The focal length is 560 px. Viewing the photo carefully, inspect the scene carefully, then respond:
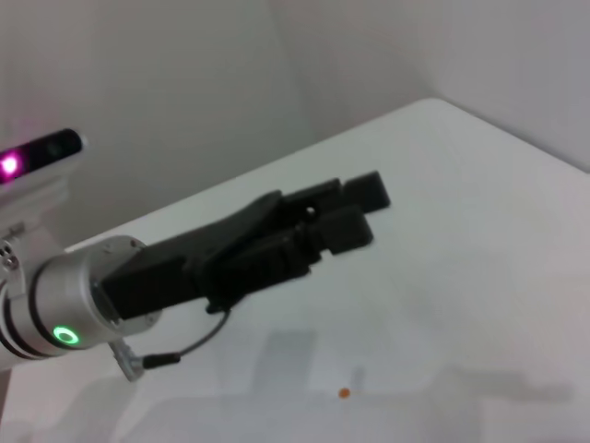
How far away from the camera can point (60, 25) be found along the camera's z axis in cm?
85.9

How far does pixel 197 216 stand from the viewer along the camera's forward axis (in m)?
0.71

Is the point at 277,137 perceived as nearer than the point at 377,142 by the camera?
No

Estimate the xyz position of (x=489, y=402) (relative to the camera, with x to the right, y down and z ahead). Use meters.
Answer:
(0.122, 0.117, 0.367)

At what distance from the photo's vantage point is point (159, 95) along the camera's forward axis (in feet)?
3.10

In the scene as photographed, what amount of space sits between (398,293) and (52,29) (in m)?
0.70

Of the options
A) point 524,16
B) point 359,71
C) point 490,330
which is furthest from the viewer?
point 359,71

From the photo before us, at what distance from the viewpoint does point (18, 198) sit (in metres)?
0.33

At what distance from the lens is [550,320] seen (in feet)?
1.33

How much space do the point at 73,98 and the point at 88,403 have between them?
1.934 ft

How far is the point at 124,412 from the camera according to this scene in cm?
46.4

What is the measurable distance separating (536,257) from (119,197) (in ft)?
2.53

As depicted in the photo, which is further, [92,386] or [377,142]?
[377,142]

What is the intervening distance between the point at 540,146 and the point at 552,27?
4.81 inches

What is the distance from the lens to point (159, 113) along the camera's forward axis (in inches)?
37.88

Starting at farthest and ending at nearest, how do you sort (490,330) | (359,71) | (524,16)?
1. (359,71)
2. (524,16)
3. (490,330)

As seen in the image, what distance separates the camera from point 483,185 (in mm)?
570

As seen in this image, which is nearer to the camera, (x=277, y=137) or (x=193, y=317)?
(x=193, y=317)

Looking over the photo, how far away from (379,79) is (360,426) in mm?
580

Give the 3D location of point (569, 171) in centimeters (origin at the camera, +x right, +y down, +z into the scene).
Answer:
(25.7, -5.0, 54.2)

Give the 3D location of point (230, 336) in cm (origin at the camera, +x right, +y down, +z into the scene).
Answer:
(-6.4, 10.1, 49.9)

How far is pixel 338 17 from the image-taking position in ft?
2.75

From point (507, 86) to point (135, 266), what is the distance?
0.48m
